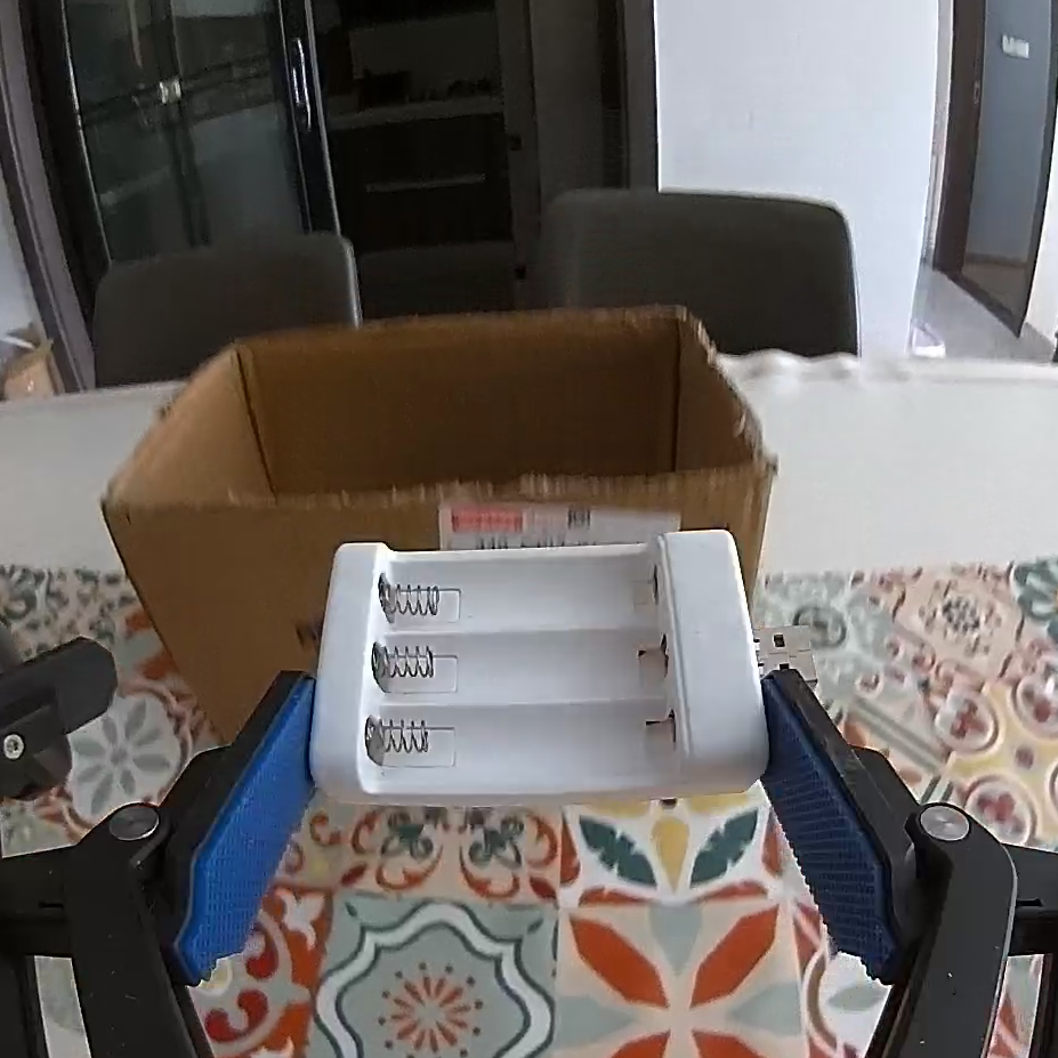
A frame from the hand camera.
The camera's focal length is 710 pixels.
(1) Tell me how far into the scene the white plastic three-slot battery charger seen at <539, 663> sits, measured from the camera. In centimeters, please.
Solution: approx. 12.2cm
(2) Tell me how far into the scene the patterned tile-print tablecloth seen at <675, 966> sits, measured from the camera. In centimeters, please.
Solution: approx. 22.4cm
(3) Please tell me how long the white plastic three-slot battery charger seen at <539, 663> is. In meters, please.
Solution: approx. 0.074m
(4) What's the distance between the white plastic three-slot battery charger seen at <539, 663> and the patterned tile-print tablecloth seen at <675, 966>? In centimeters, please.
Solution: approx. 19.0cm
